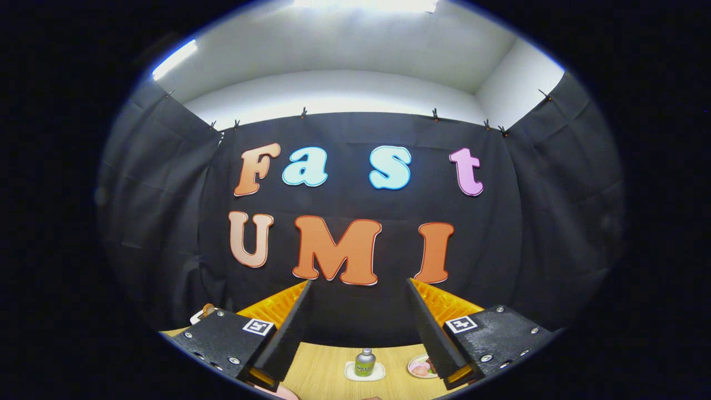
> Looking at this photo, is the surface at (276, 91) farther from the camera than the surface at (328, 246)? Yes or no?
yes
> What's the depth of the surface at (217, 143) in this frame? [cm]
85.6
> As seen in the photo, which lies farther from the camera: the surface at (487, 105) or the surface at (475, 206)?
surface at (487, 105)
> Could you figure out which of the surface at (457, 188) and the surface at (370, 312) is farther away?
surface at (457, 188)
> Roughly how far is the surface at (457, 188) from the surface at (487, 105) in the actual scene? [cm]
183.4
